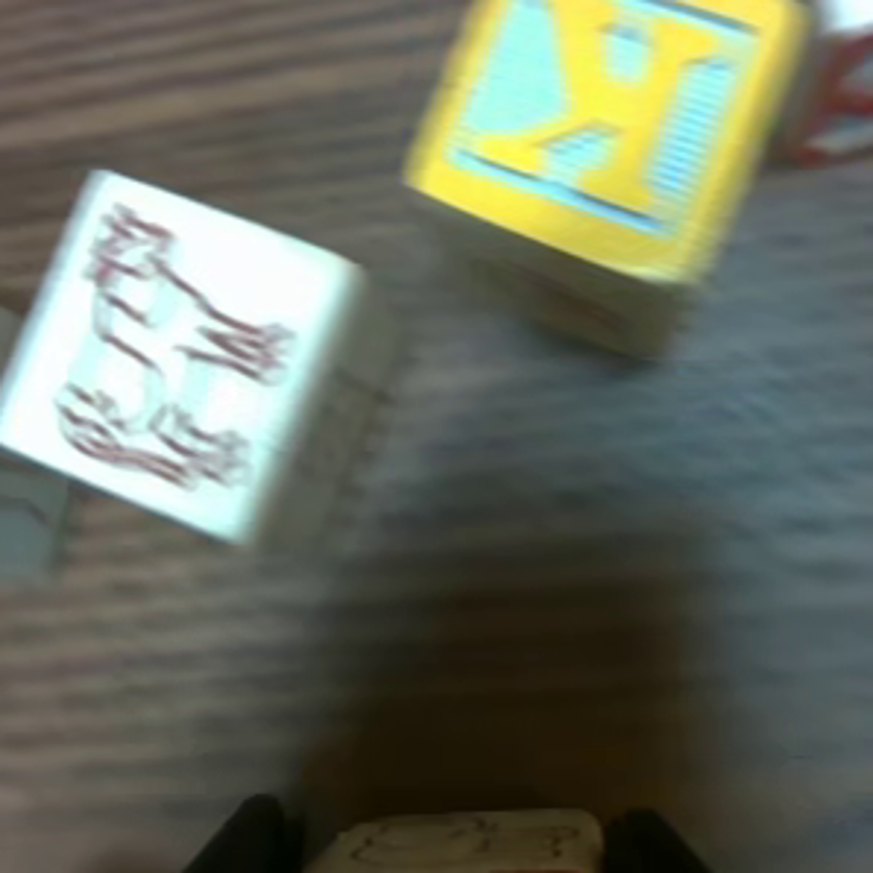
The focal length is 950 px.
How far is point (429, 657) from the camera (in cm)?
11.7
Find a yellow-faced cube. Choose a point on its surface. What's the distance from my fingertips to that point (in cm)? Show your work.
Where the fingertips would meet: at (479, 854), depth ≈ 9.5 cm
Yellow-faced cube: at (616, 83), depth ≈ 9.0 cm
Ahead = object depth − fingertip depth = 9.0 − 9.5 = -0.5 cm
Right of the fingertips ≈ 1.3 cm
Down from the fingertips ≈ -7.5 cm
Straight-line distance = √(ahead² + right² + down²) = √((-0.5)² + 1.3² + (-7.5)²) = 7.6 cm
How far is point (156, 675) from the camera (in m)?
0.122
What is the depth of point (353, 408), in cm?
10.6
